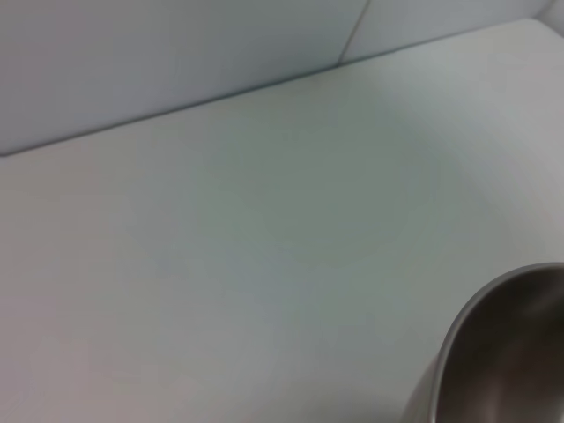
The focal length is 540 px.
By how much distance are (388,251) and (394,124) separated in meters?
0.140

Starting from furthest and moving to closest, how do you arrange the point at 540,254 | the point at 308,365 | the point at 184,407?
1. the point at 540,254
2. the point at 308,365
3. the point at 184,407

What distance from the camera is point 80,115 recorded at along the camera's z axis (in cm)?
33.9

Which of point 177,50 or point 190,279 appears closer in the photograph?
point 190,279

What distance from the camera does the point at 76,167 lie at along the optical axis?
33.3 cm

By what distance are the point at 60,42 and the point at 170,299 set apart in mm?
150

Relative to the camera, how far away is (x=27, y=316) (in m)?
0.269

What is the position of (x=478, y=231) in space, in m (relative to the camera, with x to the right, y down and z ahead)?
(0.152, 0.013, 0.407)

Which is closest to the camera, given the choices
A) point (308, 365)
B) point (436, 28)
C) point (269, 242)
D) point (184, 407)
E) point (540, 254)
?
point (184, 407)

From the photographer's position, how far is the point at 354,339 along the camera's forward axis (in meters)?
0.316

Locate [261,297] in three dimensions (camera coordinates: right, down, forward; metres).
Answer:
(-0.009, 0.049, 0.315)

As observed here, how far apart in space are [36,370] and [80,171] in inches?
5.00

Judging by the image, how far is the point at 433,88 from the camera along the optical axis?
0.513m

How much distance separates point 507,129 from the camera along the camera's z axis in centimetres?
50.8

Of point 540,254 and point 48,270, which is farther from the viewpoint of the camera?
point 540,254

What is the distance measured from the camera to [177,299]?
11.77 inches

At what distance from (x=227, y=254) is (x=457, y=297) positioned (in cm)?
15.7

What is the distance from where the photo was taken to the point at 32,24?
0.271 meters

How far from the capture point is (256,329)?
0.302m

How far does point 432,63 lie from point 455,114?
0.073 metres

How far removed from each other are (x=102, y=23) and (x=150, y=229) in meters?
0.119

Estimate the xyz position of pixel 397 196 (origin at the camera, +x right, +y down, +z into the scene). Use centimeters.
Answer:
(9.2, -1.3, 40.5)

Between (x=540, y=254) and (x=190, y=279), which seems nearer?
(x=190, y=279)
